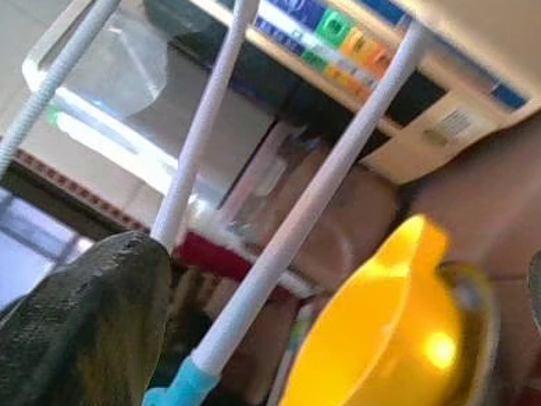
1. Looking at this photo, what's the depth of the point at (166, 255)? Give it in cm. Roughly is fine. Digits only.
10
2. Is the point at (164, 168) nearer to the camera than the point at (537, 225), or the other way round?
point at (537, 225)
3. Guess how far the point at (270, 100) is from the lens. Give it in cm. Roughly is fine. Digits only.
52
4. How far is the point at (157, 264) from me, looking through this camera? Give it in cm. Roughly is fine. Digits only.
10
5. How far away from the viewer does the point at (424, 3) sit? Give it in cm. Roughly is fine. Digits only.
31
